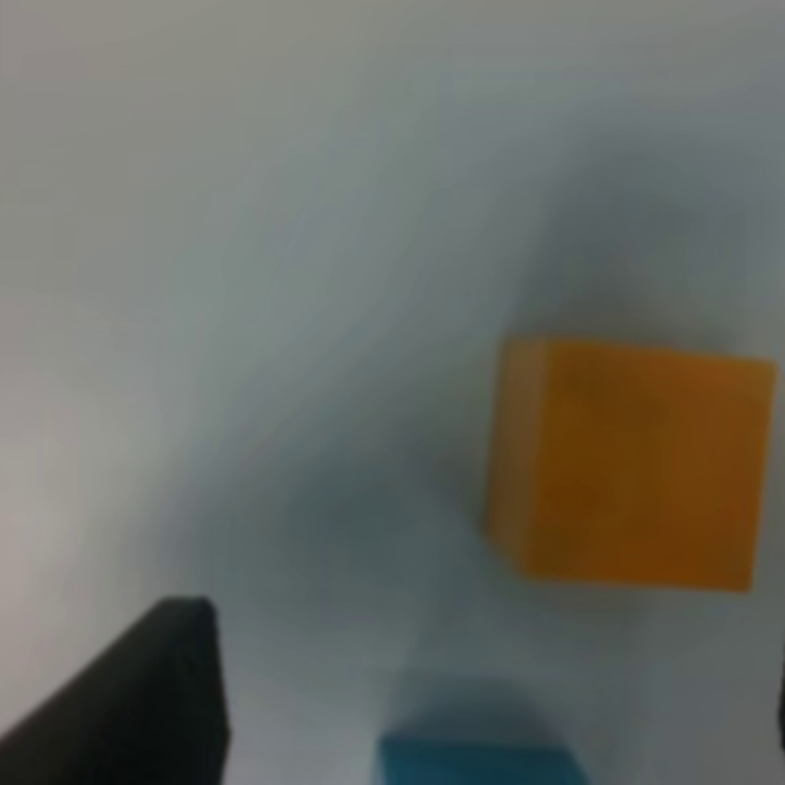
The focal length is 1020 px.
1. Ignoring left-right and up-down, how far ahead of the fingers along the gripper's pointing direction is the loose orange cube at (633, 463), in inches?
Ignoring sideways offset, the loose orange cube at (633, 463) is ahead of the fingertips along the tool axis by 1.7 inches.
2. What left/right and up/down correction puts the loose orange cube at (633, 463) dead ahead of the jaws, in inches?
Depth aside, aligning with the loose orange cube at (633, 463) needs a move of 0.9 inches to the right and 0.1 inches up.
